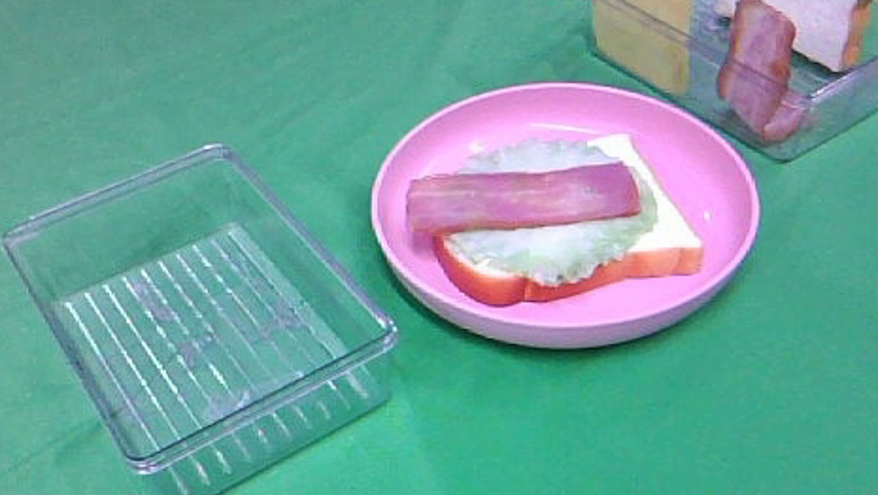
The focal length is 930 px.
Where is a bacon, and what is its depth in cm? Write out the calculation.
Position in the image: (448, 203)
Edges: (406, 206), (638, 189)
Span in the image = sqrt((638 - 406)^2 + (206 - 189)^2) = 233 px
True span: about 12.6 cm
Distance from the camera = focal length * true span / span in the image = 930 * 12.6 / 233 = 50.3 cm
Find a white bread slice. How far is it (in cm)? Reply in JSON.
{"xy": [826, 8], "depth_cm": 61.0}
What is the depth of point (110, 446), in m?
0.458
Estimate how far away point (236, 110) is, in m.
0.643
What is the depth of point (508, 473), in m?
0.434
